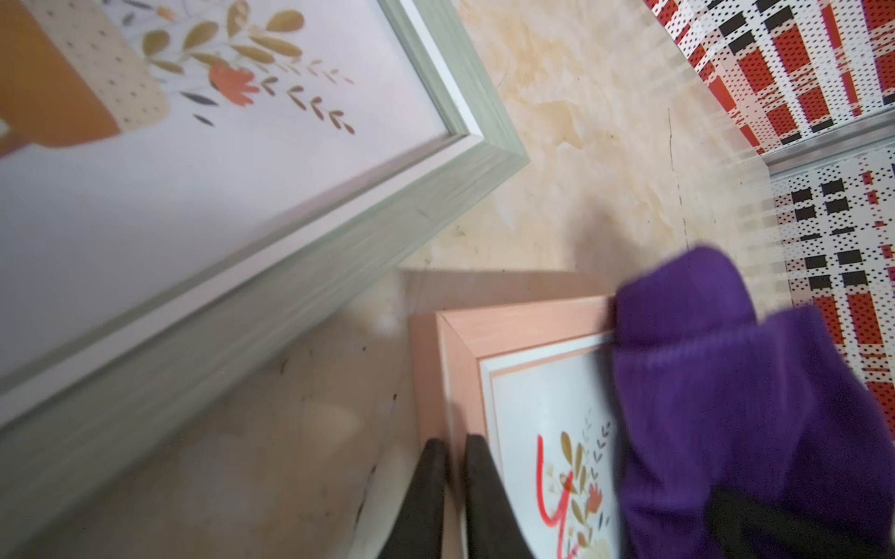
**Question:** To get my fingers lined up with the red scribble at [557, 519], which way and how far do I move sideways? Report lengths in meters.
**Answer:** 0.043m right.

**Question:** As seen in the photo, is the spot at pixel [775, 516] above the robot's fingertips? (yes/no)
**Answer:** No.

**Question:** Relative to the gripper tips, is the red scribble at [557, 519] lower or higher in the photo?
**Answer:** Lower.

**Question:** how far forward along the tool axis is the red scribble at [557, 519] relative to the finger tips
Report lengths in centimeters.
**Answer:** 0.9cm.

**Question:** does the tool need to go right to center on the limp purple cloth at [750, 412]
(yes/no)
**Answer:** Yes.

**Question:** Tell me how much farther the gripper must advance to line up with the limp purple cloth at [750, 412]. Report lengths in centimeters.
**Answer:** 2.6cm.

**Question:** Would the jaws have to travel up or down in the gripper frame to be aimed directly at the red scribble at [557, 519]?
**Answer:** Down.

